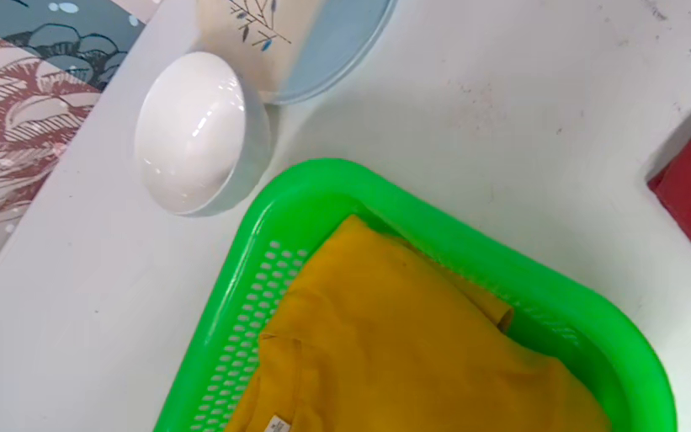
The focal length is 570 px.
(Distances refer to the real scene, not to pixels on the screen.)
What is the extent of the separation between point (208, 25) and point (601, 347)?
0.435 m

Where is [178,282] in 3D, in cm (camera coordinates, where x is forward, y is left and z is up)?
(52.1, 15.1, -5.9)

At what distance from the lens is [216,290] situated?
373 millimetres

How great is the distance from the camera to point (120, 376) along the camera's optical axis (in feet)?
1.786

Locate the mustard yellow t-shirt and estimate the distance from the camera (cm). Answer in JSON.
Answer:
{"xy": [394, 358], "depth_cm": 31.8}

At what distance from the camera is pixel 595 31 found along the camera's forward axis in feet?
1.191

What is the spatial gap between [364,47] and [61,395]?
452mm

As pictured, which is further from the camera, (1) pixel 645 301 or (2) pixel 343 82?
(2) pixel 343 82

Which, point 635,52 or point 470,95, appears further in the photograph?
point 470,95

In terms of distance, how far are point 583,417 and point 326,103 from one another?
292 millimetres

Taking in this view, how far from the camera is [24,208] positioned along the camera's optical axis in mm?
696

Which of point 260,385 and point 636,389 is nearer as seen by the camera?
point 636,389

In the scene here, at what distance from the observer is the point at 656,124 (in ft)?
1.102

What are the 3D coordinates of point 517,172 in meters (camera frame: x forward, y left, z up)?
(0.374, -0.114, 0.025)

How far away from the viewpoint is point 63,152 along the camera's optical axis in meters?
0.644

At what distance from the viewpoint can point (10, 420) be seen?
62.9cm

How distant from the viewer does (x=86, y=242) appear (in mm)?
600

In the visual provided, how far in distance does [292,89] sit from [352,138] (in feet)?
0.234
